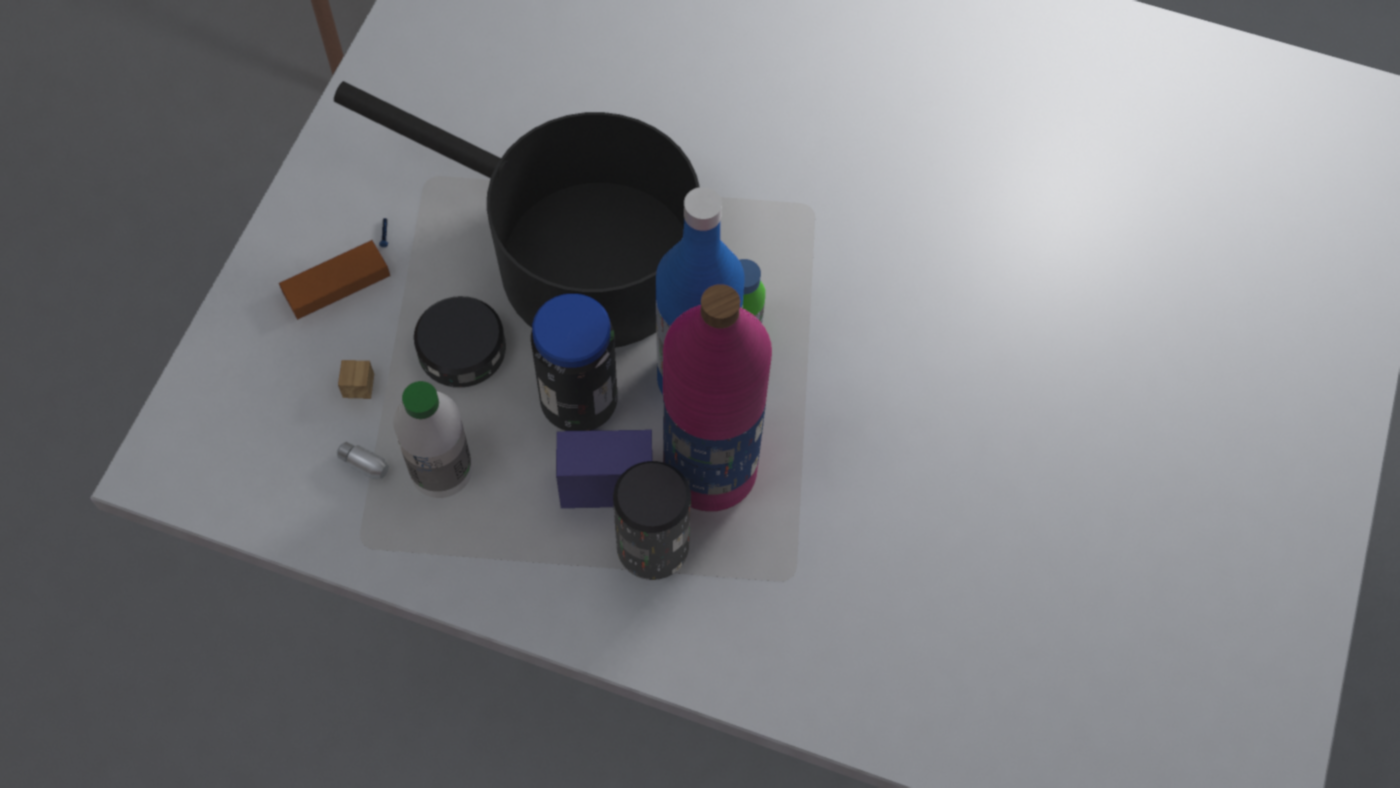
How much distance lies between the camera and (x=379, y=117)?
1.531 metres

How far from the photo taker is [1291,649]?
1.451m

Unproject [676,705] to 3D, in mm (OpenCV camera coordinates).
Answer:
(-20, 271, 1418)

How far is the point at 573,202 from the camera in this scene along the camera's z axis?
1.644 m

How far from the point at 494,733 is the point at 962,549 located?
3.476 ft

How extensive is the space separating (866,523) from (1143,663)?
0.274 metres

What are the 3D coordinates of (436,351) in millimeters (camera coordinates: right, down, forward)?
(-248, -40, 1529)

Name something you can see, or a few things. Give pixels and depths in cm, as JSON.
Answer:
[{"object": "box", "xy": [596, 464], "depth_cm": 143.7}, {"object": "jar", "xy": [575, 362], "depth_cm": 140.8}]

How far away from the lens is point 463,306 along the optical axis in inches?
61.09

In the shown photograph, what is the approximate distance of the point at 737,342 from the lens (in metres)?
1.267

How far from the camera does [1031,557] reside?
148.6cm

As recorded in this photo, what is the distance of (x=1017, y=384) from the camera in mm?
1566

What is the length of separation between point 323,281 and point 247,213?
1224 mm

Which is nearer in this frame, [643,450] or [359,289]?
[643,450]

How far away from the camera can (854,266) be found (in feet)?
5.321

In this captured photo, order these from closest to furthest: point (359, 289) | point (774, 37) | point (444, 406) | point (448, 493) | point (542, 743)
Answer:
1. point (444, 406)
2. point (448, 493)
3. point (359, 289)
4. point (774, 37)
5. point (542, 743)

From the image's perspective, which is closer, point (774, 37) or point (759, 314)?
point (759, 314)

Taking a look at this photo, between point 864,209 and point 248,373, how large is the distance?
24.77 inches
